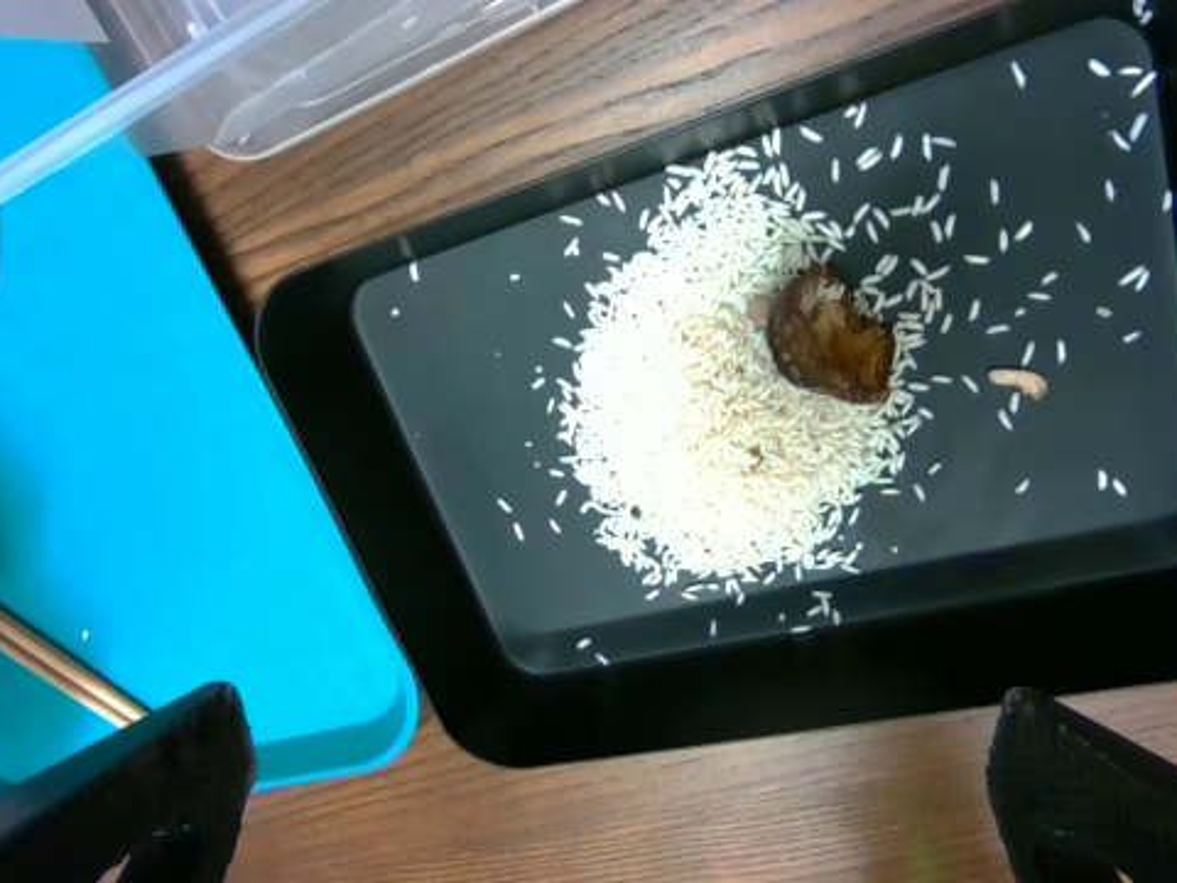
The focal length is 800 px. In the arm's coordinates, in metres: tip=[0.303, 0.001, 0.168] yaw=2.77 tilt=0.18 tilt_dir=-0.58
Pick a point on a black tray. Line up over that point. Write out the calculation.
Black tray: pixel (1165, 587)
Spot straight below the gripper: (715, 345)
Offset right in the image ≈ 0.145 m
Offset up in the image ≈ -0.070 m
Image right, in the arm's axes = (cos(yaw), sin(yaw)) = (cos(2.77), sin(2.77)) = (-0.932, 0.363)
Image up, in the arm's axes = (-sin(yaw), cos(yaw)) = (-0.363, -0.932)
Move = offset right * image right + offset up * image up = 0.145 * (-0.932, 0.363) + (-0.070) * (-0.363, -0.932) = (-0.110, 0.118) m
Goal = tip + move = (0.303, 0.001) + (-0.110, 0.118) = (0.193, 0.119) m
Length of the move = sqrt((-0.110)^2 + 0.118^2) = 0.161 m
Lined up to begin with (within 0.02 m)? 0.161 >= 0.02, so no
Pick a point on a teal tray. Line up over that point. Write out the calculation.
Teal tray: pixel (74, 454)
Spot straight below the gripper: (715, 345)
Offset right in the image ≈ -0.258 m
Offset up in the image ≈ -0.061 m
Image right, in the arm's axes = (cos(yaw), sin(yaw)) = (cos(2.77), sin(2.77)) = (-0.932, 0.363)
Image up, in the arm's axes = (-sin(yaw), cos(yaw)) = (-0.363, -0.932)
Move = offset right * image right + offset up * image up = -0.258 * (-0.932, 0.363) + (-0.061) * (-0.363, -0.932) = (0.263, -0.037) m
Goal = tip + move = (0.303, 0.001) + (0.263, -0.037) = (0.566, -0.036) m
Length of the move = sqrt(0.263^2 + (-0.037)^2) = 0.266 m
Lined up to begin with (within 0.02 m)? 0.266 >= 0.02, so no
